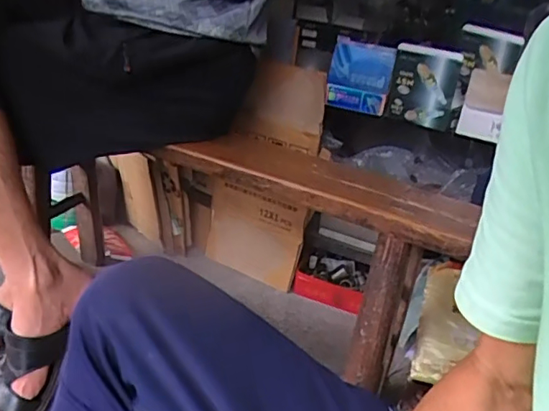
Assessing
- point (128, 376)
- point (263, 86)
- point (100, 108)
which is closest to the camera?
point (128, 376)

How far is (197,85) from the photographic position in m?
0.783

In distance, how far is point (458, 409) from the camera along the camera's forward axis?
35.4cm

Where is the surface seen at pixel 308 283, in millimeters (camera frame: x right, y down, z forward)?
(79, 180, 1232)

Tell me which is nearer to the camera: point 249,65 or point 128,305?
point 128,305

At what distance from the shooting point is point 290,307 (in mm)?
1196

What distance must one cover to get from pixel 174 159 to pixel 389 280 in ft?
1.231

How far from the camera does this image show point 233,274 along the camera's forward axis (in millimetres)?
1298

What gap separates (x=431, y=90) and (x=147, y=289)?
0.888 metres

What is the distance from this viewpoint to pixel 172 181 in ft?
4.079

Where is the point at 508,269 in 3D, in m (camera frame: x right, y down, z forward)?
(0.130, 0.035, 0.296)

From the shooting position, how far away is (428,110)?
3.749 feet

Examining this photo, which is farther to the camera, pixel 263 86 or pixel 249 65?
pixel 263 86

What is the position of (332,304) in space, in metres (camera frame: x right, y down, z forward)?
(0.133, 0.227, 1.226)

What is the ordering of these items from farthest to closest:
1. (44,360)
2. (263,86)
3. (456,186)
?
(456,186) > (263,86) > (44,360)

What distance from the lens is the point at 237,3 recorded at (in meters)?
0.851

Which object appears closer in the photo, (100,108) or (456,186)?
(100,108)

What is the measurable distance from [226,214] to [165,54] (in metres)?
0.579

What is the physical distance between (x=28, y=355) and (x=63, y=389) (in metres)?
0.433

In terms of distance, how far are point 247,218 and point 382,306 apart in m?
0.607

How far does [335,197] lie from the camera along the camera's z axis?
2.351ft

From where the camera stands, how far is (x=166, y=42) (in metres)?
0.763
